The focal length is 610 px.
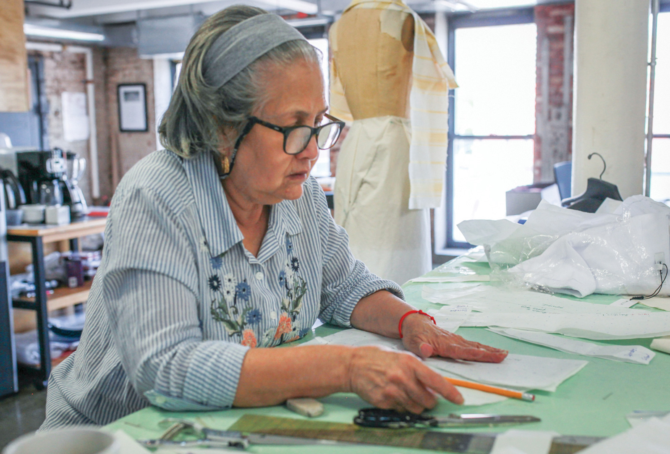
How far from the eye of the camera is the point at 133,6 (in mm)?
5832

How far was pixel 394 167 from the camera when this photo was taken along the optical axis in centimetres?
271

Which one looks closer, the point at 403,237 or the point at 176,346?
the point at 176,346

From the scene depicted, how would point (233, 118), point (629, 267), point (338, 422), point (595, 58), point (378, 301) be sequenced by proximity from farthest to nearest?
point (595, 58) → point (629, 267) → point (378, 301) → point (233, 118) → point (338, 422)

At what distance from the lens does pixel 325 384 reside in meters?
0.90

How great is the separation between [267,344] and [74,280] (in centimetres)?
296

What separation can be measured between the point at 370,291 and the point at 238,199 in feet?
1.25

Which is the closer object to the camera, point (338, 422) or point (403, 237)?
point (338, 422)

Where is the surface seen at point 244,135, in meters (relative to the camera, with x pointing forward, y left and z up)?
(1.10, 0.16, 0.16)

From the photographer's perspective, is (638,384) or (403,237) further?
(403,237)

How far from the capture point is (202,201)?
1080mm

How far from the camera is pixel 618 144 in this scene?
2.54 metres

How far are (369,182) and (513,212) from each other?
1500 millimetres

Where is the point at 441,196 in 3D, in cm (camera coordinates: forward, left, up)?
(269, -47, 13)

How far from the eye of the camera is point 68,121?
738cm

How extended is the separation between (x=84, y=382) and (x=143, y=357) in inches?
11.7

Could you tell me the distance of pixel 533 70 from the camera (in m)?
5.86

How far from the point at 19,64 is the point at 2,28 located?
0.28m

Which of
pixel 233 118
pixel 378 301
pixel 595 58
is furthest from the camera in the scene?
pixel 595 58

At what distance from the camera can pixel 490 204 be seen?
6418 millimetres

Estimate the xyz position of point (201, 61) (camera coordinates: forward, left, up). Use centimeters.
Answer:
(107, 23, 29)

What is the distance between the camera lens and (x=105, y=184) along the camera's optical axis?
7855 millimetres

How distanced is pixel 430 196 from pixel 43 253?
2.09 metres
